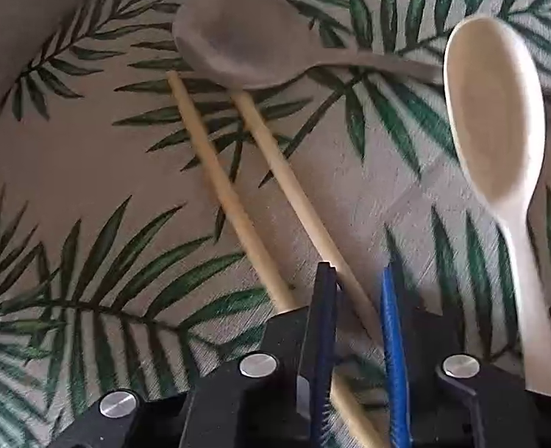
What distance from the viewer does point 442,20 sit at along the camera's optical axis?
14.8 cm

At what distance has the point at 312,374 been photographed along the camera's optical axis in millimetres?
83

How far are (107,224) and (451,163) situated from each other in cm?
11.7

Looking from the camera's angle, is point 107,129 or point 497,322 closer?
point 497,322

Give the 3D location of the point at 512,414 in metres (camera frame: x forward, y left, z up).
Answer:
(0.064, -0.038, -0.033)

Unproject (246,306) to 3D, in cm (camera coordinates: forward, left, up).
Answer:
(13.5, 0.9, -2.5)

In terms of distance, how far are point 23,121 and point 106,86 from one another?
0.142 feet

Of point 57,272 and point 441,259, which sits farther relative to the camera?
point 57,272

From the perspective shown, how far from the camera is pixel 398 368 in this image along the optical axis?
0.08 meters

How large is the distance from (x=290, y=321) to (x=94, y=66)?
5.30 inches

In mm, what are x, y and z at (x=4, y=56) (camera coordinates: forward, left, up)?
(164, 123, 67)

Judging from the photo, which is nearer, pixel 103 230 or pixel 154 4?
pixel 103 230

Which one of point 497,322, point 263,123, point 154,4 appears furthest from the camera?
point 154,4

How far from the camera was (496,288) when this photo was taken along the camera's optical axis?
0.12m

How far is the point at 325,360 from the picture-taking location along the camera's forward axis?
0.09m

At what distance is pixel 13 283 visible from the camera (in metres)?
0.15

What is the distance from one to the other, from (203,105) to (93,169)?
1.86 inches

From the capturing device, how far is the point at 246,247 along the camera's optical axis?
0.14m

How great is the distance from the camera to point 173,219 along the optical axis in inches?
5.76

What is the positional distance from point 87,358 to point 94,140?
78 mm

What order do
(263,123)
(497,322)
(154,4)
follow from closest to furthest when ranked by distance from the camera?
(497,322) < (263,123) < (154,4)

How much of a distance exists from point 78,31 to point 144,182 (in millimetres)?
87

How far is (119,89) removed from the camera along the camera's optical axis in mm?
164
